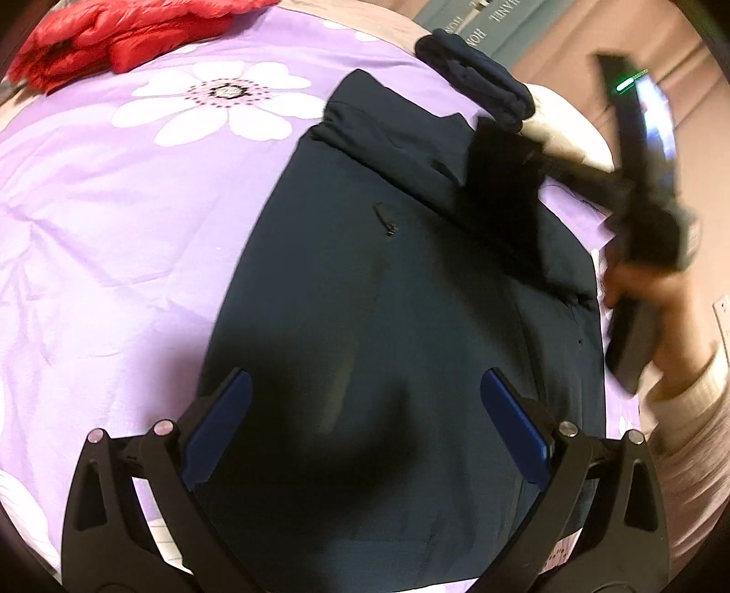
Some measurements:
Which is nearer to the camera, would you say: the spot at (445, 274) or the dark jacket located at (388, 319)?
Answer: The dark jacket located at (388, 319)
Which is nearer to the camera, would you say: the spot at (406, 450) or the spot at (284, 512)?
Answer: The spot at (284, 512)
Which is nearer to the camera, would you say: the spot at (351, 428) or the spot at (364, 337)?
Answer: The spot at (351, 428)
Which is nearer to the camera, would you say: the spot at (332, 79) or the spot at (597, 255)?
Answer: The spot at (332, 79)
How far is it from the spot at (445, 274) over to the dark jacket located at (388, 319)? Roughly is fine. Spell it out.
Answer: Eight centimetres
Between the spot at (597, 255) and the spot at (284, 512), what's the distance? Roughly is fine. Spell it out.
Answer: Ninety-one centimetres
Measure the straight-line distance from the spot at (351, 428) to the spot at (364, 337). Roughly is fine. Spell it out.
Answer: Six centimetres
